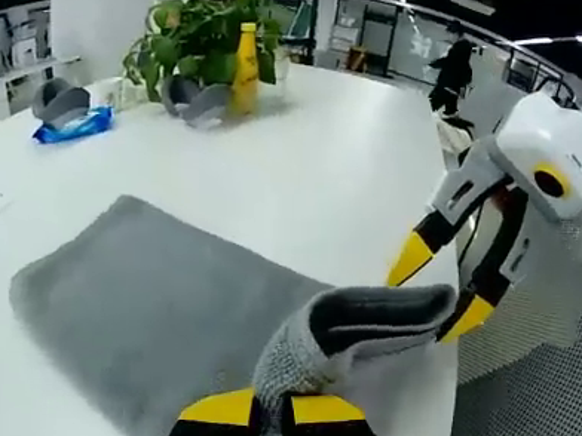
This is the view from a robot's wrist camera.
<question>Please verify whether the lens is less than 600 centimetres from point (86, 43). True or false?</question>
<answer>true</answer>
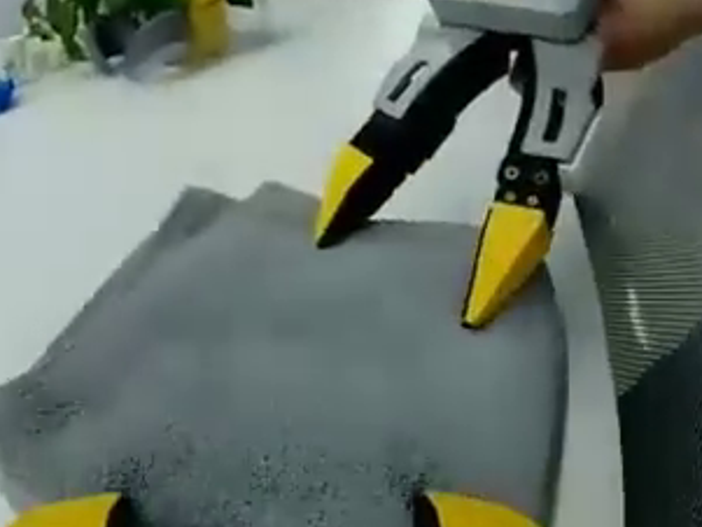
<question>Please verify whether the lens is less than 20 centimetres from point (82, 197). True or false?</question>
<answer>false</answer>
